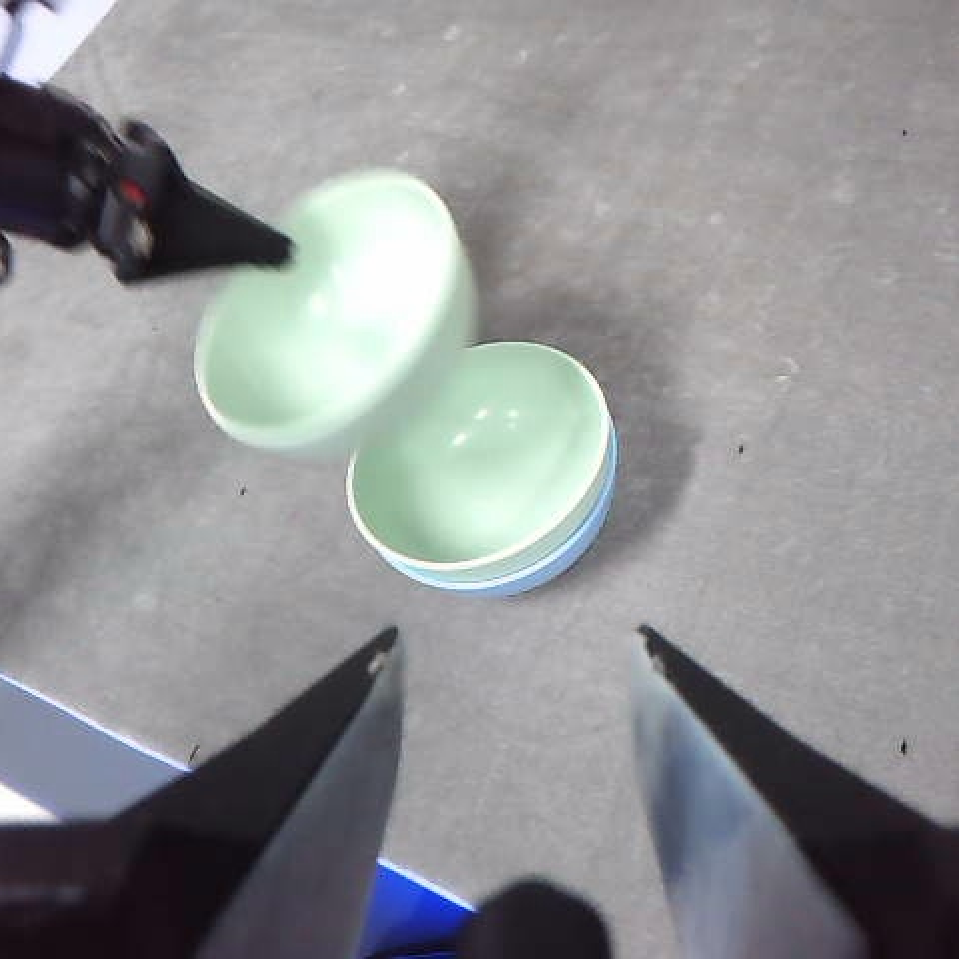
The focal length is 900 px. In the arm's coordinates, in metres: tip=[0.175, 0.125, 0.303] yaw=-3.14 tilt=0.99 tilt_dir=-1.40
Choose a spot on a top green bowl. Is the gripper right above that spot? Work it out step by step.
Top green bowl: at (324, 348)
Going straight down, the gripper lands at: (687, 933)
Error right in the image ~ -0.155 m
Error up in the image ~ 0.264 m
Image right, in the arm's axes = (cos(yaw), sin(yaw)) = (cos(-3.14), sin(-3.14)) = (-1.000, -0.002)
Image up, in the arm's axes = (-sin(yaw), cos(yaw)) = (0.002, -1.000)
Move = error right * image right + error up * image up = -0.155 * (-1.000, -0.002) + 0.264 * (0.002, -1.000) = (0.156, -0.264) m
Target = tip + move = (0.175, 0.125) + (0.156, -0.264) = (0.331, -0.139) m
Length of the move = sqrt(0.156**2 + (-0.264)**2) = 0.307 m
Lined up (within 0.02 m)? 0.307 >= 0.02, so no
